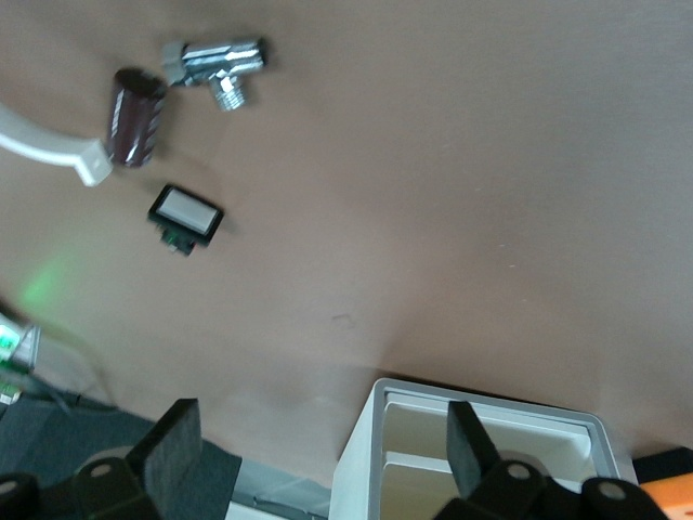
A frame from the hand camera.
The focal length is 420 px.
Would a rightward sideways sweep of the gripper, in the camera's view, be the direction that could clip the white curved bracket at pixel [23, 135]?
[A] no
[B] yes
A
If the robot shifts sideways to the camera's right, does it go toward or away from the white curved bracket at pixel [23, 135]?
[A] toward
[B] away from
B
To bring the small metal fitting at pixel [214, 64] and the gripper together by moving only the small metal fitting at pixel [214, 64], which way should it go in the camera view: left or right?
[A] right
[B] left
A
